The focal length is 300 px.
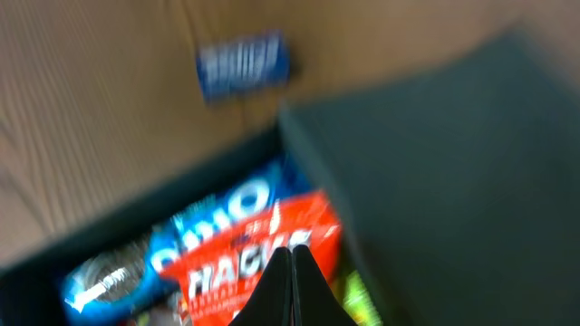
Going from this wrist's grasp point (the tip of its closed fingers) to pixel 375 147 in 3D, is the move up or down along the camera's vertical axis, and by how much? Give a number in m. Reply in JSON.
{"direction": "up", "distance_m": 0.043}

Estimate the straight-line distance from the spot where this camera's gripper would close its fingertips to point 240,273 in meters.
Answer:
0.087

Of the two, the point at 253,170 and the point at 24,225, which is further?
the point at 24,225

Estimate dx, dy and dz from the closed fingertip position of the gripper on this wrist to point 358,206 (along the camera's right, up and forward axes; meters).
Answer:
(0.037, 0.011, 0.058)

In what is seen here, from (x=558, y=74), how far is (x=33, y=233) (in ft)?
1.507

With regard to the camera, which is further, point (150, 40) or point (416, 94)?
point (150, 40)

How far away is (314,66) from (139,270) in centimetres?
20.9

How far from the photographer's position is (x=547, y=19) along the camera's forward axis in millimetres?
262

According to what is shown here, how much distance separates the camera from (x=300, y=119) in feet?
0.548

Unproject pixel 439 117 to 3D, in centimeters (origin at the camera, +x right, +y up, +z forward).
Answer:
(11.0, 3.2, 21.0)

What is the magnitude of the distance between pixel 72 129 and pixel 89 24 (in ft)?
0.378

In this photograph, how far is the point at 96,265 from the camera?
0.181m

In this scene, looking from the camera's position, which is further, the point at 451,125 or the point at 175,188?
the point at 451,125

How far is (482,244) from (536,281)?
3.8 centimetres

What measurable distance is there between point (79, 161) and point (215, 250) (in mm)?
168

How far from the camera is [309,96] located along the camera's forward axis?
0.257 metres

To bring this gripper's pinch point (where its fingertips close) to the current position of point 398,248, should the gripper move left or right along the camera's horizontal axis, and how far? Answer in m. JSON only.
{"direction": "right", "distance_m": 0.057}

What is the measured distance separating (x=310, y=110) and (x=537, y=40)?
23.7 cm

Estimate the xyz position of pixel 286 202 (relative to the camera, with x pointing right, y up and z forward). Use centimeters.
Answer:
(0.0, -2.4, 17.4)

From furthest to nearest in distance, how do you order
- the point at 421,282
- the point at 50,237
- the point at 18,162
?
the point at 18,162, the point at 50,237, the point at 421,282

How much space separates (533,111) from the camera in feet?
0.779

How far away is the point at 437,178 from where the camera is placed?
0.180 meters

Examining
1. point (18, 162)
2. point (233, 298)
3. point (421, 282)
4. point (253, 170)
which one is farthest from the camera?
point (18, 162)

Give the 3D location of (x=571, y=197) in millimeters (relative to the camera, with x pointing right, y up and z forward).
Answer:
(210, -27, 215)

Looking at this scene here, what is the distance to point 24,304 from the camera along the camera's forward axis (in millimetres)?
161

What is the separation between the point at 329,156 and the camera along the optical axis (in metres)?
0.161

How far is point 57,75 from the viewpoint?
282 millimetres
